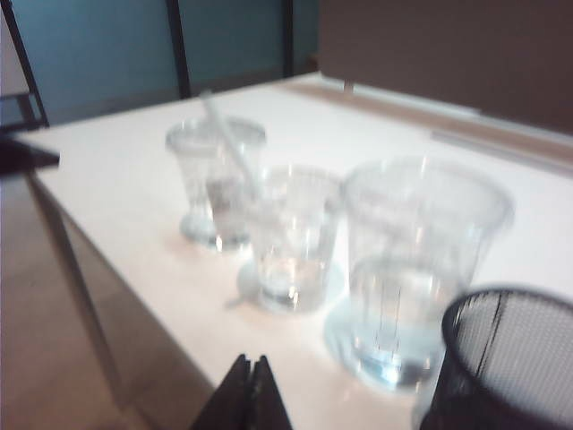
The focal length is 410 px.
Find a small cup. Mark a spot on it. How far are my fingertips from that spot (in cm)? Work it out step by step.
Where the fingertips would meet: pixel (253, 372), depth ≈ 9.6 cm
Small cup: pixel (291, 224), depth ≈ 28.7 cm
Ahead = object depth - fingertip depth = 28.7 - 9.6 = 19.1 cm
Right of the fingertips ≈ 0.9 cm
Down from the fingertips ≈ -3.0 cm
Straight-line distance = √(ahead² + right² + down²) = √(19.1² + 0.9² + (-3.0)²) = 19.4 cm
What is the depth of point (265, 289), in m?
0.35
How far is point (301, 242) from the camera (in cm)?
29.8
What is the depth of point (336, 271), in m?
0.39
